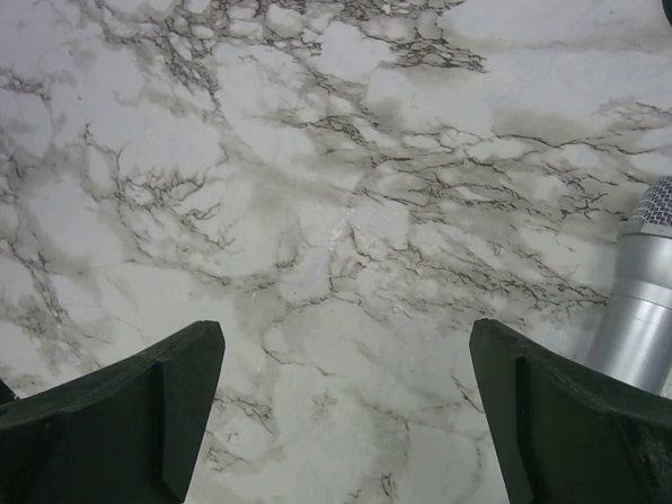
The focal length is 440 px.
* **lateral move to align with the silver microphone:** Right 14.0 centimetres.
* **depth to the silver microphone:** 19.2 centimetres.
